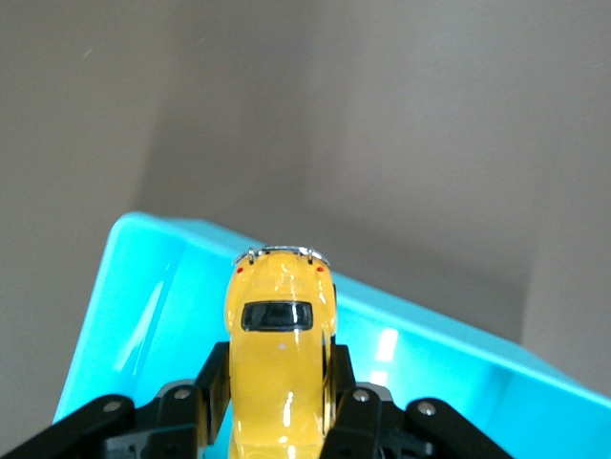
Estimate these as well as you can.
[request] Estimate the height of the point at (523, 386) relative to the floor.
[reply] Approximately 1.7 centimetres.
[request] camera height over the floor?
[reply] Approximately 30.4 centimetres.
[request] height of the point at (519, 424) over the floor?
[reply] Approximately 3.0 centimetres.
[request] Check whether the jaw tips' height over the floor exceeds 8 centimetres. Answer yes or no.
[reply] Yes.
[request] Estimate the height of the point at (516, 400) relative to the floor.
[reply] Approximately 1.8 centimetres.
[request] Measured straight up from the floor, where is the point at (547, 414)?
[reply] Approximately 4.9 centimetres.
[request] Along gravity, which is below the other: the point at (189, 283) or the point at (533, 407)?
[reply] The point at (189, 283).
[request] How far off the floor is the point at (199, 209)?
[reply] Approximately 0.0 centimetres.
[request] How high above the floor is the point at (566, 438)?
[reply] Approximately 7.0 centimetres.
